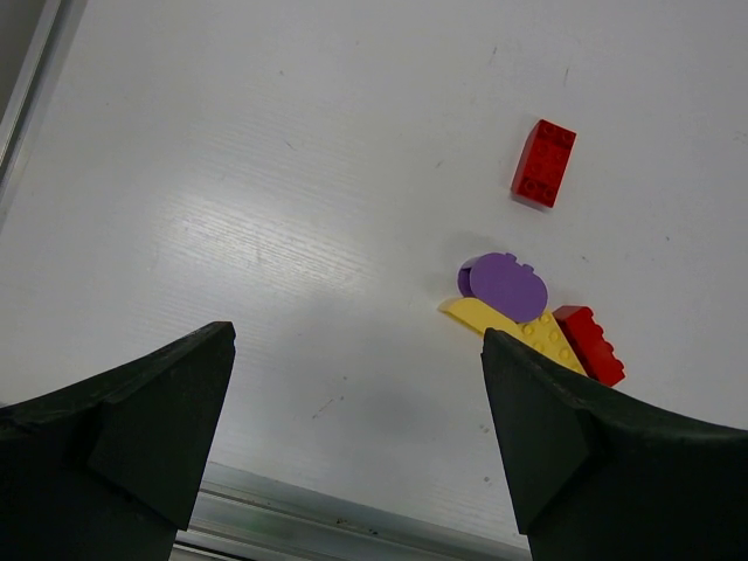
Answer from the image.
**Question:** Because of the red brick at (544,163), which side of the frame is the risky lane, left or right?
**Answer:** Right.

**Question:** Suppose someone rolled the rail strip at (292,514) directly at the red brick at (544,163). Would it head toward the right or left of the photo?
**Answer:** Right.

